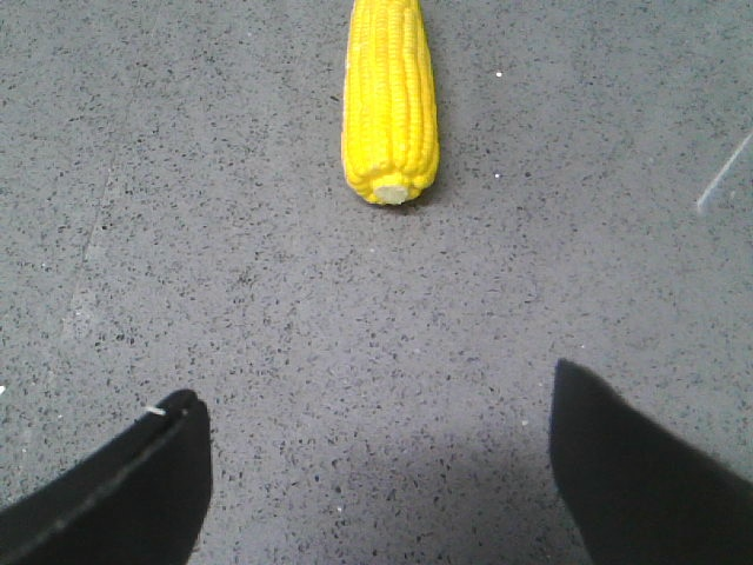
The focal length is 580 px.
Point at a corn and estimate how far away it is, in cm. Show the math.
Location: (391, 140)
Opposite edges: (344, 102), (434, 102)
Apparent size = 434 - 344 = 90 px
Real size ≈ 4.9 cm
Distance from the camera = focal length · real size / apparent size = 580 · 4.9 / 90 = 31.6 cm
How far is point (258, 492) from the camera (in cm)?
24.9
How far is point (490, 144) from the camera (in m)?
0.35
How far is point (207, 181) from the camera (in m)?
0.33
